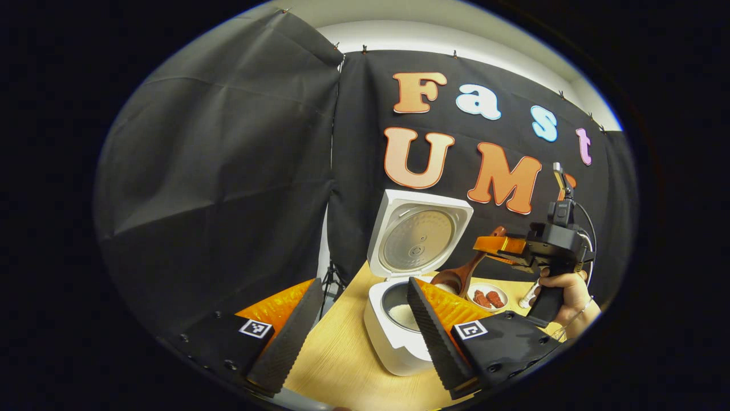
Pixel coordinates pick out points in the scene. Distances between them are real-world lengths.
Distance, the spot at (471,176) to the spot at (323,123)? 75.7 cm
If I'm looking through this camera, how far away is the spot at (421,200)? 34.6 cm
Depth reading at the spot at (323,123)? 79.9 cm
Work out how far the spot at (421,200) is from the spot at (339,345). 44.7 cm
If I'm looking through this camera, how far away is the spot at (471,176)? 69.8 cm
Please verify whether the lens is less than 20 cm from the spot at (339,345). Yes or no? No
State how much farther from the camera the spot at (343,91) is than the spot at (359,286). 22.3 cm
